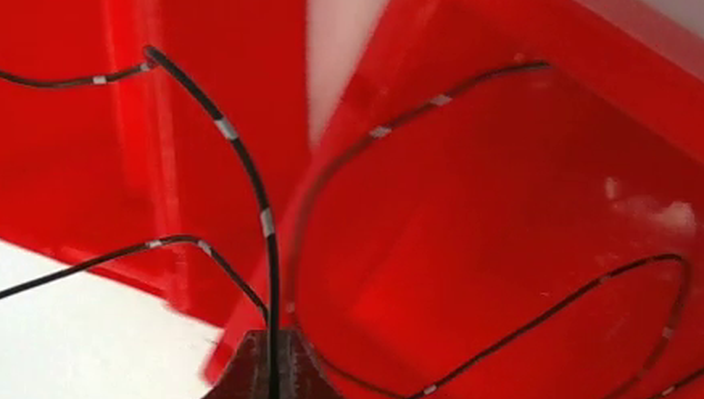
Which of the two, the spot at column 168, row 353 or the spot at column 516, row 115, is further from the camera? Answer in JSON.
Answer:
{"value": "spot at column 168, row 353"}
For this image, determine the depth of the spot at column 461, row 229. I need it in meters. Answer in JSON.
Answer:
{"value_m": 0.231}
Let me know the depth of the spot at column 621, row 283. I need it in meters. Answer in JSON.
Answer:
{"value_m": 0.210}
